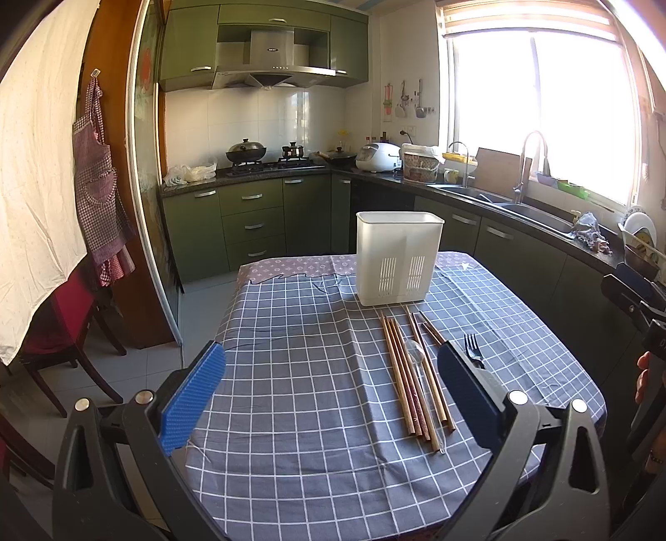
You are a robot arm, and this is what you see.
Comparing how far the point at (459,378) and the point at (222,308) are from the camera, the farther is the point at (222,308).
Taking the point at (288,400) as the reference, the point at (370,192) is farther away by 1.26 m.
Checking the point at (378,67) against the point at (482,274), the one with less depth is the point at (482,274).
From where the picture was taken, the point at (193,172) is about 1.58 m away.
